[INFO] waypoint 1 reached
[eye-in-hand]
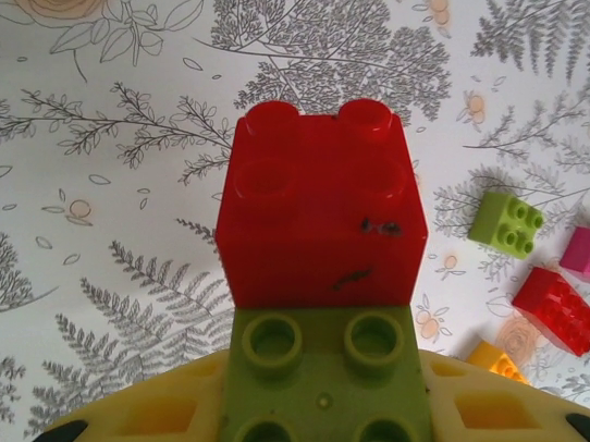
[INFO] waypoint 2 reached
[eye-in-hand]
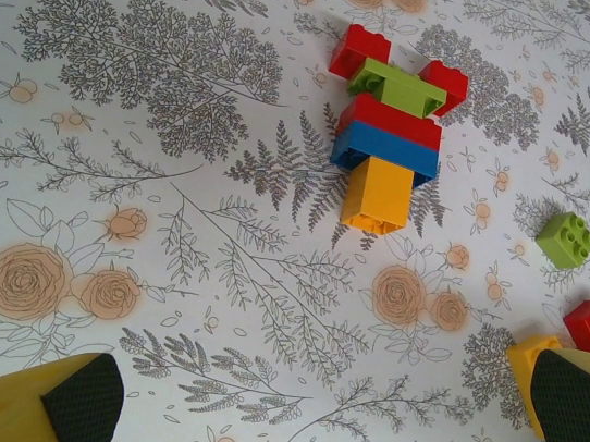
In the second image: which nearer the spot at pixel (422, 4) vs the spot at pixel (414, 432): The spot at pixel (414, 432).
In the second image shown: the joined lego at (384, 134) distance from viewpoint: 26.6 cm.
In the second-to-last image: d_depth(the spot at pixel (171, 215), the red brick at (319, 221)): 12.9 cm.
